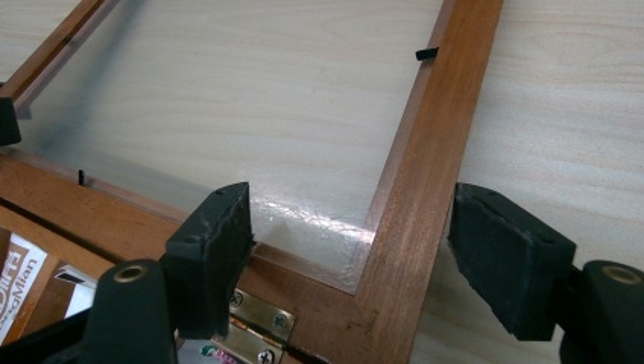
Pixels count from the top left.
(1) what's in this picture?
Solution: a brown wooden frame with a clear pane and a metal hinge lies on a pale wood-grain surface, with two black gripper fingers in front of it.
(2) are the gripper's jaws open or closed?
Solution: open
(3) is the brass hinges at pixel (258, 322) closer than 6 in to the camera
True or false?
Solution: True.
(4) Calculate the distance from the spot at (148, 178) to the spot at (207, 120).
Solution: approx 1.9 in
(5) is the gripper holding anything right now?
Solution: no, its black jaws are apart with nothing gripped between them.
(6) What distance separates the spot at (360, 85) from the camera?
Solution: Close to 6.4 in.
